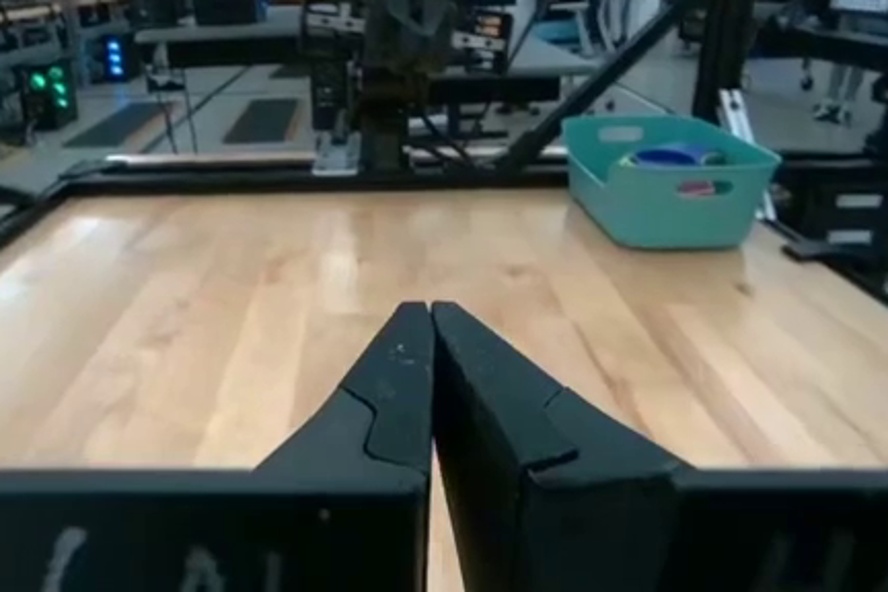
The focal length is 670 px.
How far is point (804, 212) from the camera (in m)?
0.74
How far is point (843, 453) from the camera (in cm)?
33.6
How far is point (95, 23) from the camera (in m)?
5.47
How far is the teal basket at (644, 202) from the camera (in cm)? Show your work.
Real span ≈ 17.6 cm
Edges: (570, 181), (769, 181)
Apparent span = 769 - 570 = 199 px
Depth = focal length · real span / apparent span = 670 · 17.6 / 199 = 59.3 cm
